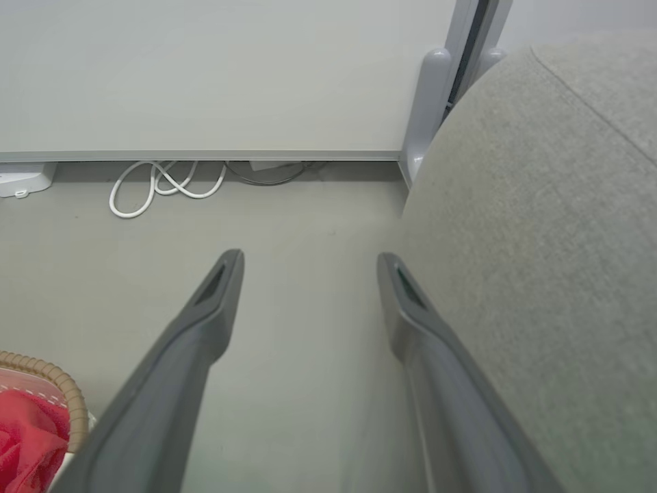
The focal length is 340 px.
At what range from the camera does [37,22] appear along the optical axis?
1.279 feet

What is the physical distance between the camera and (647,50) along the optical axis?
0.545 feet

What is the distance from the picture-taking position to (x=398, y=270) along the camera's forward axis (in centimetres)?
9.6

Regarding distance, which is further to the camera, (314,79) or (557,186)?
(314,79)

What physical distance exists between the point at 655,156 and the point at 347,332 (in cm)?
35.9

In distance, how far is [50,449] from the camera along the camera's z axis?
0.193 meters

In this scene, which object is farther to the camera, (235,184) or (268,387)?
(235,184)

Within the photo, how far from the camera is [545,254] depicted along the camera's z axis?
0.142 m

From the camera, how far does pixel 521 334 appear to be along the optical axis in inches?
5.72

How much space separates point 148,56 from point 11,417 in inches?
17.29

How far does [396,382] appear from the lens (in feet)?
1.304

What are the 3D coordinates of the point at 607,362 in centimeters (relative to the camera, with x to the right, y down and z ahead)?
(9.0, 3.8, 10.9)

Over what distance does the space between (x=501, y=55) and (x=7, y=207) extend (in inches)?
33.20

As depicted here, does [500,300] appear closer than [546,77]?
Yes

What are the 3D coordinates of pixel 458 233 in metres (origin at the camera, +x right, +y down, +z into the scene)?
(0.079, -0.008, 0.209)

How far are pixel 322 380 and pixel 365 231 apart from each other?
0.844 feet

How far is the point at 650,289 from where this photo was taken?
105 millimetres
